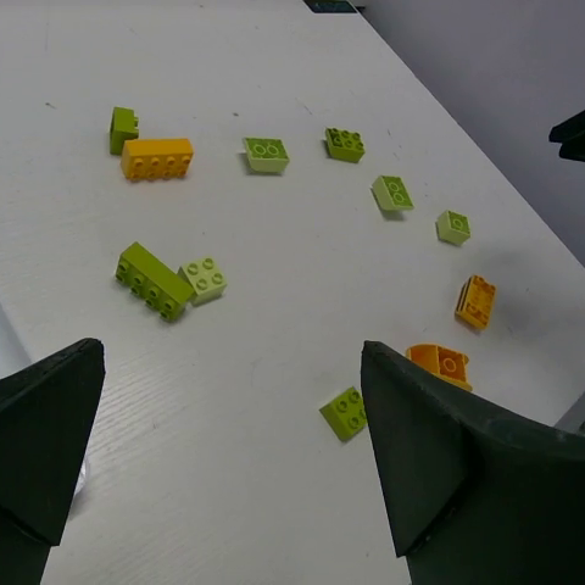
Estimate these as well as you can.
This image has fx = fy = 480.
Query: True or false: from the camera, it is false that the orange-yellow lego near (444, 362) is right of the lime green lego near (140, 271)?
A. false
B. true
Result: A
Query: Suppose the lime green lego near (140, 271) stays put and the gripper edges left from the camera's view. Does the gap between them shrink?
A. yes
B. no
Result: A
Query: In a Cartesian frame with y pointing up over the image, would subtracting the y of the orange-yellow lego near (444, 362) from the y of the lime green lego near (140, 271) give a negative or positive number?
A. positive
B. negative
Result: A
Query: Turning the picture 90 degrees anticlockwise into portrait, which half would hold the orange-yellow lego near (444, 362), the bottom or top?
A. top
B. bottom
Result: A
